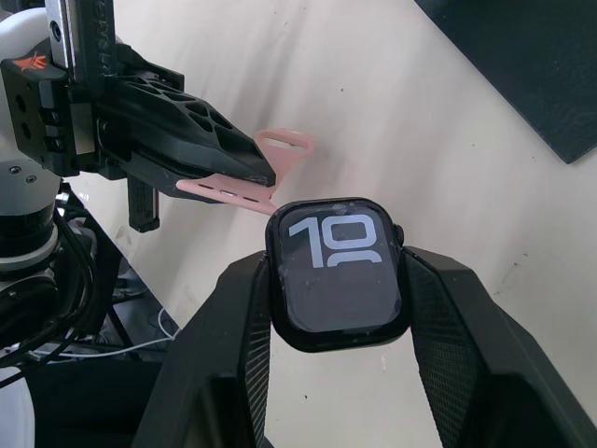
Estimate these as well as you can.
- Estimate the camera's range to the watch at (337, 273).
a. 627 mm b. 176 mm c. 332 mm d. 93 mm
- d.
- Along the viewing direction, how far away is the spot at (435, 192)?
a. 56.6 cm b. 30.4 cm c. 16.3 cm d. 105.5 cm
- c.
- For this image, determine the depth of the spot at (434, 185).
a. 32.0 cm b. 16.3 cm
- b.
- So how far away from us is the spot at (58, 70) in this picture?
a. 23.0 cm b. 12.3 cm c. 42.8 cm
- b.
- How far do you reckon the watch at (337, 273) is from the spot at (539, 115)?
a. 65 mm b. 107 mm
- b.
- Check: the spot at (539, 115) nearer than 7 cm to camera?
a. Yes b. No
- b.
